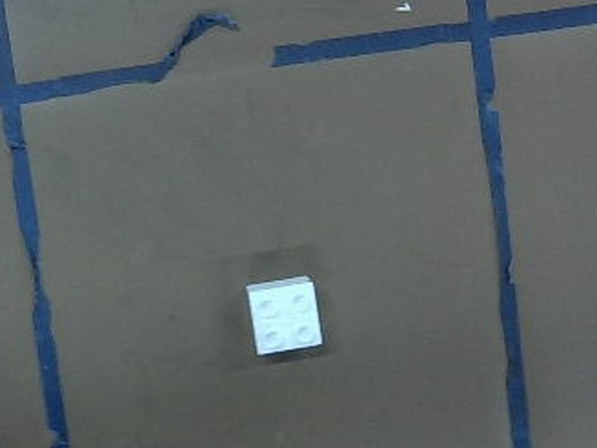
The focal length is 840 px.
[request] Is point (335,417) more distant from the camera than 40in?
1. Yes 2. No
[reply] 2
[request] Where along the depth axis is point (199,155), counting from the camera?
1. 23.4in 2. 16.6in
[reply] 2
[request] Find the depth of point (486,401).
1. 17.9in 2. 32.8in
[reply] 1
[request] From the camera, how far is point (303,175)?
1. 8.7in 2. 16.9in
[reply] 2
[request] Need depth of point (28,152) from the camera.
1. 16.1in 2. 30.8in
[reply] 1
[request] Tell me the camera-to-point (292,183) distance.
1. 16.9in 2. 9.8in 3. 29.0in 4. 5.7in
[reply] 1
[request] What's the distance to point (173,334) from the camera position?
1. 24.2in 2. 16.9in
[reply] 2
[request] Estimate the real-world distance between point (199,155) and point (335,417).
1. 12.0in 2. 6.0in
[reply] 2
